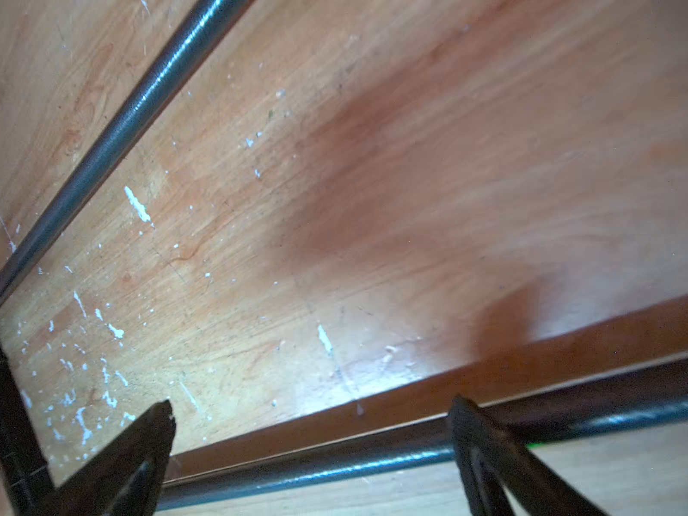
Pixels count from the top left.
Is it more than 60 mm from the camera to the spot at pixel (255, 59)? yes
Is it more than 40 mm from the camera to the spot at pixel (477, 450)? yes
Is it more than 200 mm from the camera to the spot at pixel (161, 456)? no
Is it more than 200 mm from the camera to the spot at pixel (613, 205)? no
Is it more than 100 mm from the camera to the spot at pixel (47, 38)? yes
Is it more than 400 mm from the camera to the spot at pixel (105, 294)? no
